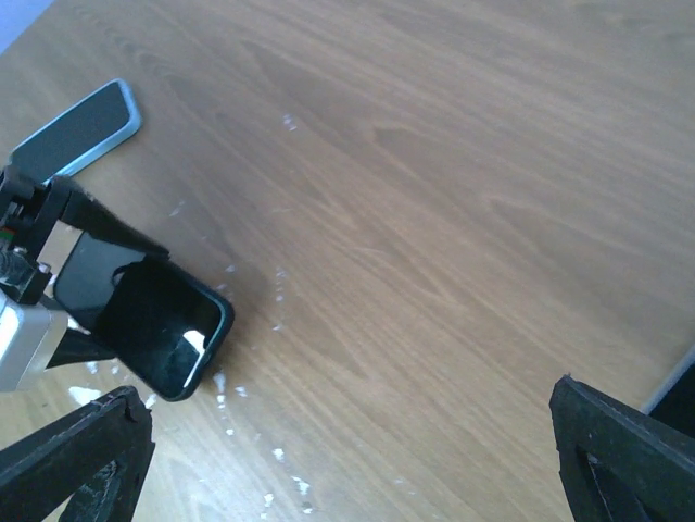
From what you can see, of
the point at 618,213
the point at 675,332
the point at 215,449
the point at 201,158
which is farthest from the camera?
the point at 201,158

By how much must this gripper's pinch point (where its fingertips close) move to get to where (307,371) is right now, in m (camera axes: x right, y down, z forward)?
(-0.028, 0.039, 0.185)

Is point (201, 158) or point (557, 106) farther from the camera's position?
point (201, 158)

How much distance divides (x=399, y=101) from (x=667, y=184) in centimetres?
19.1

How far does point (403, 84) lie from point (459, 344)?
0.691 feet

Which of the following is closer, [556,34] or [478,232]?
[478,232]

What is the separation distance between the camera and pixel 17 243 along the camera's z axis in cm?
22.0

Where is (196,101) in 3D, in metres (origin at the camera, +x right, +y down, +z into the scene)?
(-0.148, -0.155, 0.408)

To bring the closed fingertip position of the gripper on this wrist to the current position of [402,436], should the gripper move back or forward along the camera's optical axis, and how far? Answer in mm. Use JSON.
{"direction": "forward", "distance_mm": 154}

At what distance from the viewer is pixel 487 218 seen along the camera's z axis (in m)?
0.28

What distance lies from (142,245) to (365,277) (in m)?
0.15

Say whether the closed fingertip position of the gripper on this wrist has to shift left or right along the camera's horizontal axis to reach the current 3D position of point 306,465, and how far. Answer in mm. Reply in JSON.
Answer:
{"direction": "left", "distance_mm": 27}

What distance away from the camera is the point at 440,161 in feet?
1.00

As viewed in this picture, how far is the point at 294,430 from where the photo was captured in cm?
26.9

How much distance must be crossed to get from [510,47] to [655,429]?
0.33 metres

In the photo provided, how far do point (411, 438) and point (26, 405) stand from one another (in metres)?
0.31

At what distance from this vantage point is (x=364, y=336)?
10.92 inches

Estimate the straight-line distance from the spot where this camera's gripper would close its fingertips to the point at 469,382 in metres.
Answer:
0.17

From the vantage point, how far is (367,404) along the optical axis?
0.26 m

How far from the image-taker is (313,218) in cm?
32.1

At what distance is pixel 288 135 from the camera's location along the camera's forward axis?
1.172ft

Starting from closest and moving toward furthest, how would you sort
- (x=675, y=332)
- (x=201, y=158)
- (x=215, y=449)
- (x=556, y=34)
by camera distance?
(x=675, y=332) → (x=215, y=449) → (x=556, y=34) → (x=201, y=158)

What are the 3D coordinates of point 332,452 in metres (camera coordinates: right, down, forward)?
(-0.010, 0.116, 0.258)

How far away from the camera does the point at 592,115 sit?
0.28 m

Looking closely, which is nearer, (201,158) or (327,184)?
(327,184)

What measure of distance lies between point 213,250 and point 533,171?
0.798 ft

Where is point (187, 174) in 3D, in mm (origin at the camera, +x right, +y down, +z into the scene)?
(-144, -78, 377)
